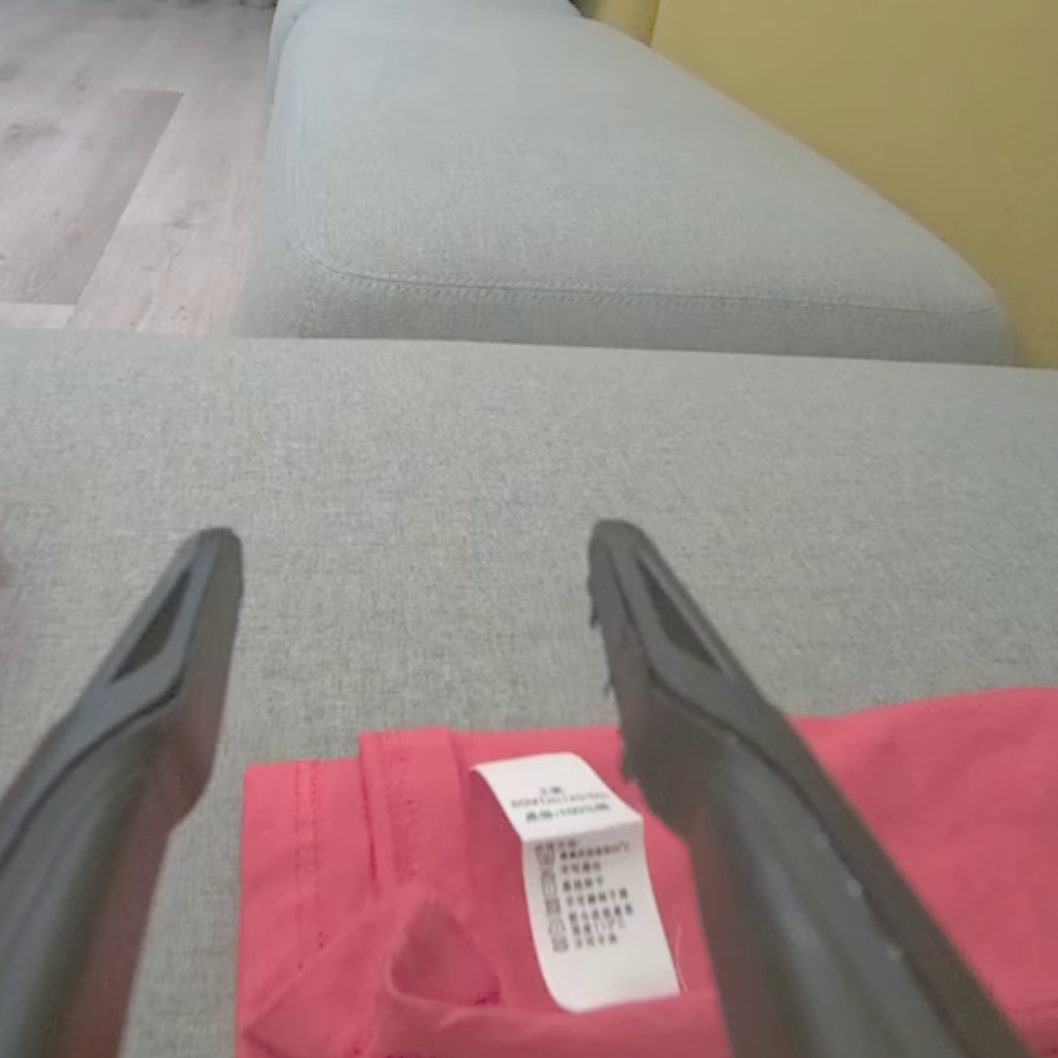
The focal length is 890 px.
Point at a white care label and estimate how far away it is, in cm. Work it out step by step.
Location: (601, 943)
Edge pixels: (545, 755), (627, 1001)
Apparent size = sqrt((627 - 545)^2 + (1001 - 755)^2) = 259 px
Real size ≈ 5.0 cm
Distance from the camera = focal length * real size / apparent size = 890 * 5.0 / 259 = 17.2 cm
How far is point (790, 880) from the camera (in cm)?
6.3
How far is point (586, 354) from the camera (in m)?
0.446
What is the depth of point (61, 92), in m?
2.106
